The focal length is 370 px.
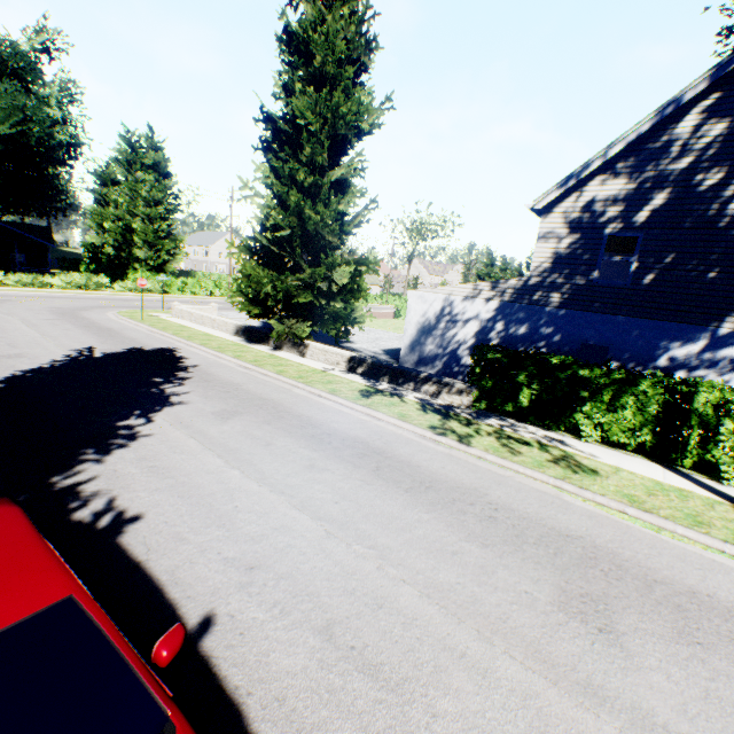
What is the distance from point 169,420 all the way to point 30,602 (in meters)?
6.83

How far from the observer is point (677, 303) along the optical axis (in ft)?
36.1

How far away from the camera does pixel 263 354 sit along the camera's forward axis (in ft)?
51.6

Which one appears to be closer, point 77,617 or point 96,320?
point 77,617

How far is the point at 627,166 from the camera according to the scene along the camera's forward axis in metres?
11.4

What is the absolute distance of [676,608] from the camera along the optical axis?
4719 millimetres

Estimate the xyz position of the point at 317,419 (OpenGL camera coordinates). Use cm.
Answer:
(-131, -137, -962)

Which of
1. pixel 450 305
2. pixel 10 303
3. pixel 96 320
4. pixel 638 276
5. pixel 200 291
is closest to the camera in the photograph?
pixel 638 276

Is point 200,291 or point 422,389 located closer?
point 422,389

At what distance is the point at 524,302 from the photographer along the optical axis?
13648 mm

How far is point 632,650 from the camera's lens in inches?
159

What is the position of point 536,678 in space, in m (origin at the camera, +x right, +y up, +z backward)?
(1.67, -3.08, -3.63)

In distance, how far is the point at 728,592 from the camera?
512cm

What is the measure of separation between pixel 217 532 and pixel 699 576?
6992mm

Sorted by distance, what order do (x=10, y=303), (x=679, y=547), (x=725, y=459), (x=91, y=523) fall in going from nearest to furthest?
1. (x=91, y=523)
2. (x=679, y=547)
3. (x=725, y=459)
4. (x=10, y=303)

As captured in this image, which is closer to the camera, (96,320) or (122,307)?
(96,320)

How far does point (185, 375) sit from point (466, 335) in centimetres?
1066

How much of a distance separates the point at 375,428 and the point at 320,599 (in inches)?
213

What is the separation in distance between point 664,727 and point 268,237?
1742 centimetres

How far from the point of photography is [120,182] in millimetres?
53875

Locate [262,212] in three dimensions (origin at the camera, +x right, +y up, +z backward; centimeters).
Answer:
(-439, 645, -1534)

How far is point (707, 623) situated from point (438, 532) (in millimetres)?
3355

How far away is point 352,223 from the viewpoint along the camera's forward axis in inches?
649
